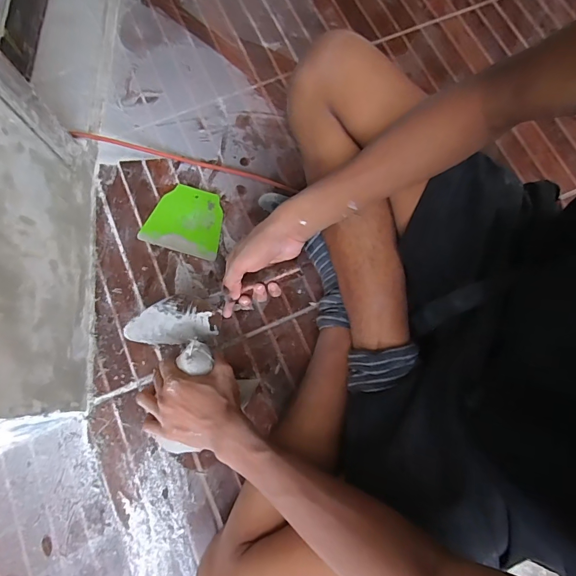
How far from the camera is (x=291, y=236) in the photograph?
45.1cm

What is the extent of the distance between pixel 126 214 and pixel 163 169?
0.10 m

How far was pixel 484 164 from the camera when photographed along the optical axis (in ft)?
1.51

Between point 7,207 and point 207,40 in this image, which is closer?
point 7,207

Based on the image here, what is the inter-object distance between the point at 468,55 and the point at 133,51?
24.36 inches

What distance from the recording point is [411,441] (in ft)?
1.36

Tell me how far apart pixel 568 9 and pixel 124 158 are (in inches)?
35.69

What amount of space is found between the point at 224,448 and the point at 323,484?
11.7 centimetres

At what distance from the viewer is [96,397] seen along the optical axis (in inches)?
21.35

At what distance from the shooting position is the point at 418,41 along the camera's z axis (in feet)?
2.36

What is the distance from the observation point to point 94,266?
591mm

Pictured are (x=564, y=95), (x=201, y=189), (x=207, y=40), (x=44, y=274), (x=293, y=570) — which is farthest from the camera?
(x=207, y=40)

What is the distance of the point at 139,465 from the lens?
0.52 meters

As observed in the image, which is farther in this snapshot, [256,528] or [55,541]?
[55,541]

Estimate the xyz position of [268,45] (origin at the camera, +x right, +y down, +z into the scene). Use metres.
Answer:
(-0.036, -0.447, 0.701)

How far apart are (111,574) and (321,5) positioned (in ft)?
3.24

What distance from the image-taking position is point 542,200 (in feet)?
1.60

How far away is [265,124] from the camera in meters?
0.66

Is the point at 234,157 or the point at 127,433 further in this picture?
the point at 234,157

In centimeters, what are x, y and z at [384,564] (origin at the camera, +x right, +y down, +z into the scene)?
(7.8, 22.5, 30.8)

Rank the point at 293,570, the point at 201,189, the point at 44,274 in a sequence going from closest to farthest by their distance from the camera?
the point at 293,570, the point at 44,274, the point at 201,189

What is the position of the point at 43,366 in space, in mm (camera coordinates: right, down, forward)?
(-289, 93, 450)

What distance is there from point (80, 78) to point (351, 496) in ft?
2.38
